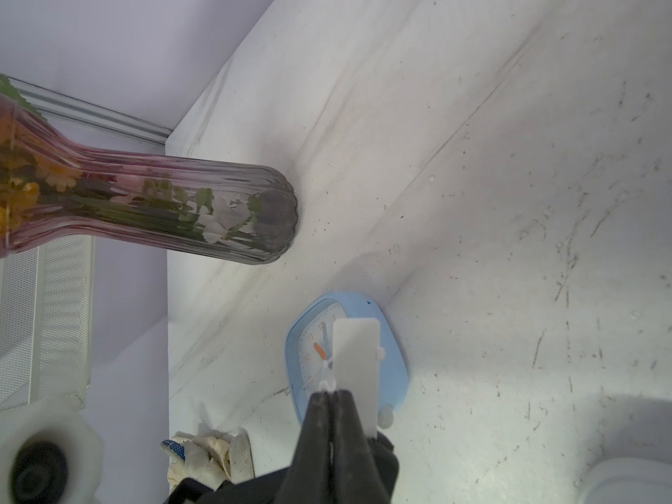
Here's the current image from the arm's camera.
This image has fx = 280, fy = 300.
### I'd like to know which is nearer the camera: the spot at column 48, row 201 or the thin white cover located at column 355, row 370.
The thin white cover located at column 355, row 370.

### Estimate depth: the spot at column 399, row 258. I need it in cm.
Close to 22.2 cm.

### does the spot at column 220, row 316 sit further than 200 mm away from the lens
Yes.

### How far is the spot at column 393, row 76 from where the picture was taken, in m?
0.229 m from the camera.

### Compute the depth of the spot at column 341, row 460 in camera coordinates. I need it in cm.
It's 6.7 cm away.

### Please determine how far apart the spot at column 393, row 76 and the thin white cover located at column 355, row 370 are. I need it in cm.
approx 21.9 cm

